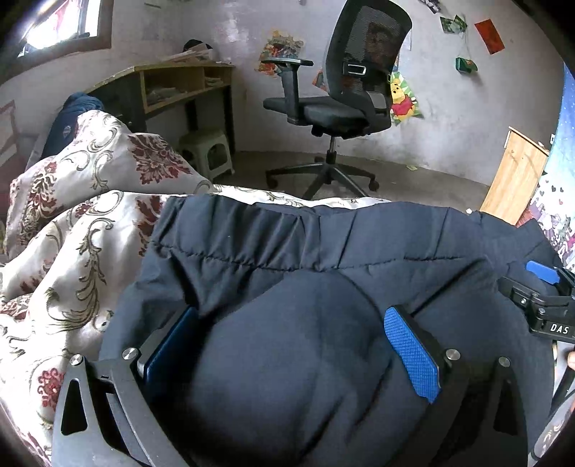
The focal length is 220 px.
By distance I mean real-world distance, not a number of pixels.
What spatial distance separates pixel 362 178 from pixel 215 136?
95.3 centimetres

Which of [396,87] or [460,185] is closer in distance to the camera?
[396,87]

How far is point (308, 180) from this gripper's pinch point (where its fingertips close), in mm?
1210

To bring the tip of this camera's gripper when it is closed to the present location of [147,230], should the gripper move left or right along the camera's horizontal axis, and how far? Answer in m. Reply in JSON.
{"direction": "left", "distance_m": 0.194}

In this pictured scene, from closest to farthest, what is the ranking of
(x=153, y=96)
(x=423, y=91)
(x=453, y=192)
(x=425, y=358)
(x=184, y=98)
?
(x=425, y=358) < (x=153, y=96) < (x=184, y=98) < (x=423, y=91) < (x=453, y=192)

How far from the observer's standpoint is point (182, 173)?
378mm

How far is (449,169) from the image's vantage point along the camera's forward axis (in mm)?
1578

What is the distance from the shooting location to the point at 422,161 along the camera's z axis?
1.574 metres

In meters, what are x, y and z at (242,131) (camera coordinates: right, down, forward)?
(-0.351, -0.834, 1.494)

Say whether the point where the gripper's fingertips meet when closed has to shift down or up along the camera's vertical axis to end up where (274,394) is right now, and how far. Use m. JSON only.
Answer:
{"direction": "down", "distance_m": 0.031}

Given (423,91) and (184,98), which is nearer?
(184,98)

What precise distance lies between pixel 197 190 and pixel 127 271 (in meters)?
0.227

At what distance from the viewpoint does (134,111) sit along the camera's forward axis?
0.411 m

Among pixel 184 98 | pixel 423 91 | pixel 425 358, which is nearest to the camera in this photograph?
pixel 425 358

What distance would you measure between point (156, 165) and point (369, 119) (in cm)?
72.2

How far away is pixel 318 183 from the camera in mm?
997

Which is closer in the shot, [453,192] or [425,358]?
[425,358]

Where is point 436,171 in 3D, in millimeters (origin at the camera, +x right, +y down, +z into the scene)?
(1338, -632, 1601)

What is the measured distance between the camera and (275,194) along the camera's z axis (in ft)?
1.190

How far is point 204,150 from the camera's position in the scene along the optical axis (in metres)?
1.093

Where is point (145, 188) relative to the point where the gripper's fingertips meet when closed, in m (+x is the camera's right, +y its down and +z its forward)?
(-0.243, -0.125, 0.177)

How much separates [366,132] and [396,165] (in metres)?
1.007

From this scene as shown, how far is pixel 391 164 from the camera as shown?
1.583m

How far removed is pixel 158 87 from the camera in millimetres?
510

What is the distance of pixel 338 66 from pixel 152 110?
1.957ft

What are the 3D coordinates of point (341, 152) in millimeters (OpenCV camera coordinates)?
(413, -703, 1600)

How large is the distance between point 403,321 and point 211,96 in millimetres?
1721
